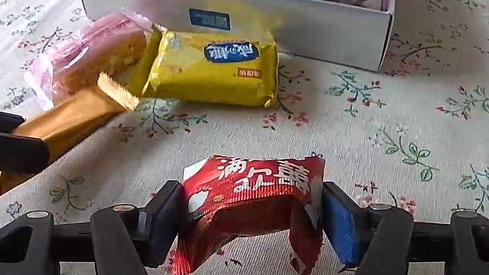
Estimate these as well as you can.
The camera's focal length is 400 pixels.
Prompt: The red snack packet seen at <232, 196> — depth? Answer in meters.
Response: 0.116

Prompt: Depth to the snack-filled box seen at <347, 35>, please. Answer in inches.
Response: 9.9

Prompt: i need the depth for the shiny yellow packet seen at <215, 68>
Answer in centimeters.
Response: 23.2

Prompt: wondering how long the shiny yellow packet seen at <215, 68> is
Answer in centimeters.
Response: 7.6

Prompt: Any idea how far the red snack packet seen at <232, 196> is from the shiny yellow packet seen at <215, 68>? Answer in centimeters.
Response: 12.5

